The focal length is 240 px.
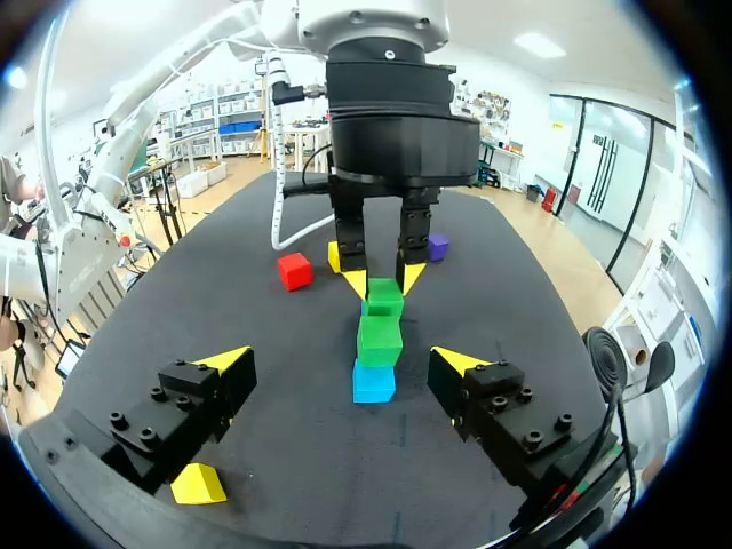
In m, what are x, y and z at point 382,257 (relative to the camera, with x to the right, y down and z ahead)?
(0.047, -0.012, 0.350)

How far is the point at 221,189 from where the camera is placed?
8.596 ft

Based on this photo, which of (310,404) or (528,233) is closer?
(310,404)

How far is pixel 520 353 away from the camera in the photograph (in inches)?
8.58

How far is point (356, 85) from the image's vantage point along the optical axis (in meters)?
0.107

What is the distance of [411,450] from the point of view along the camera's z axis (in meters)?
0.146

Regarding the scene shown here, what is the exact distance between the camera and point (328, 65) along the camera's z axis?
0.333ft

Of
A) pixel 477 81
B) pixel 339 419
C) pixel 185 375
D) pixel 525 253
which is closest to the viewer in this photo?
pixel 185 375

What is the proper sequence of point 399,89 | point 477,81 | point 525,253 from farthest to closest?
point 477,81 → point 525,253 → point 399,89

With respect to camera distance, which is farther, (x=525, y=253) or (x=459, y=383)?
(x=525, y=253)

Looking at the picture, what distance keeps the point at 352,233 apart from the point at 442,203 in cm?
44.2

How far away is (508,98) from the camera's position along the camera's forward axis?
9.473 ft

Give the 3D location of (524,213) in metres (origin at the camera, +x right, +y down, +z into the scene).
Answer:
(2.548, -0.769, 2.805)

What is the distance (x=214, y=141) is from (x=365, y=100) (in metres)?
4.896

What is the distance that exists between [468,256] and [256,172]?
3.416 metres

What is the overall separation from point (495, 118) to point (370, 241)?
466.2 centimetres

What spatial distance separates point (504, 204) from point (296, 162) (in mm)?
2977

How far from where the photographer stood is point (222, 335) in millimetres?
221

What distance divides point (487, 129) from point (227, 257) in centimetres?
473.9

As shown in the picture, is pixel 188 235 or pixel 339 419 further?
pixel 188 235

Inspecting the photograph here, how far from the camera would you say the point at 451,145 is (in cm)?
10.9

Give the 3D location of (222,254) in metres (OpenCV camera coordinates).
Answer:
(-0.193, -0.017, 0.330)

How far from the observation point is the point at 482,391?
0.200 ft
